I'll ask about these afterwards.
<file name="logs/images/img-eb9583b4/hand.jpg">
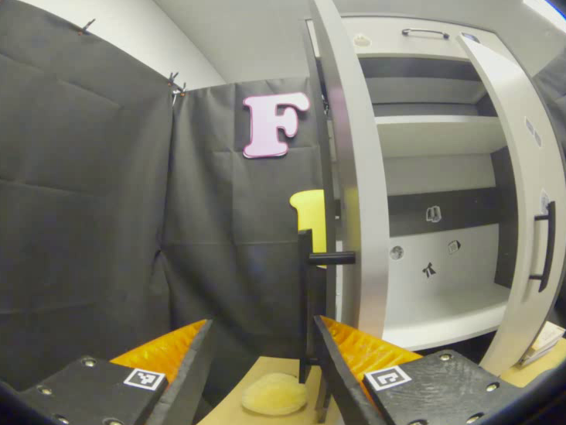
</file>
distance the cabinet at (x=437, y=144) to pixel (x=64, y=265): 101 cm
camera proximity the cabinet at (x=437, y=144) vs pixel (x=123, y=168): The cabinet at (x=437, y=144)
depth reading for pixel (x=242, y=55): 230 cm
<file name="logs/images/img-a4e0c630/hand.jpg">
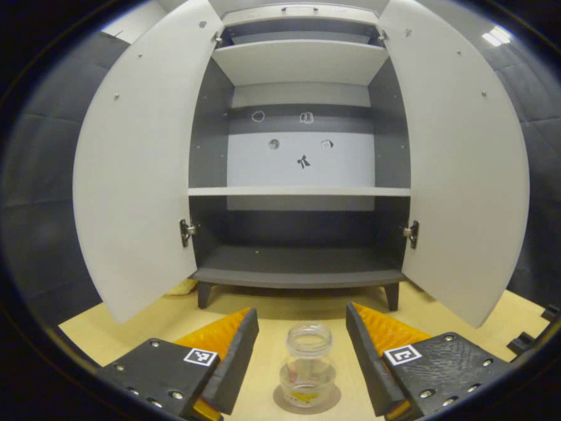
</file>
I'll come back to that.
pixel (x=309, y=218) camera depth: 63 cm
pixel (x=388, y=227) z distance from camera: 47 cm
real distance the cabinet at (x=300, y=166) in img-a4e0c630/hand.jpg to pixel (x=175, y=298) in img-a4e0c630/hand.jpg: 62 cm
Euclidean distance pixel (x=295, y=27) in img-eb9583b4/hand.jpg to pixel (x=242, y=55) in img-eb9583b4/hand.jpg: 77 cm
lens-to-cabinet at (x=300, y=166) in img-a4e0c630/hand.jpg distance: 64 cm
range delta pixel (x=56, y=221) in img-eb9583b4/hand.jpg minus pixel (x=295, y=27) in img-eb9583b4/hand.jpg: -138 cm
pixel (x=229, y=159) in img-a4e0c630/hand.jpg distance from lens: 65 cm
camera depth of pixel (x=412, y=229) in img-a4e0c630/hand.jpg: 33 cm
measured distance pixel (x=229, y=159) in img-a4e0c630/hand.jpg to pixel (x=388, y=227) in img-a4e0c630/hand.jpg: 55 cm
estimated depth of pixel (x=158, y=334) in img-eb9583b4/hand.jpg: 73 cm
